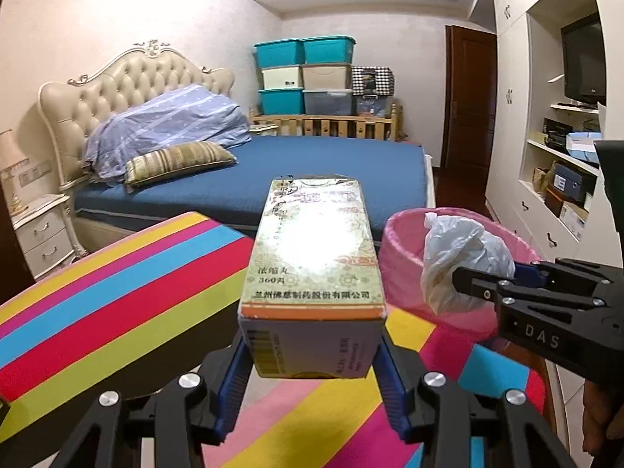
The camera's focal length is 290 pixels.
Operator: Is the 9 cm finger gap wide enough to fit the medicine box at (314, 271)?
Robot: Yes.
Operator: For the pink-lined bin at (401, 252) to reach the medicine box at (314, 271), which depth direction relative to the camera is needed: farther or closer?
Robot: closer
Operator: The medicine box at (314, 271) is fixed in place; which horizontal direction should the crumpled white plastic bag at (461, 257) be shifted to reach it?
Robot: left
Operator: Does sliding the pink-lined bin at (401, 252) across to the crumpled white plastic bag at (461, 257) bring it closer to the camera or take it farther from the camera?
Robot: closer
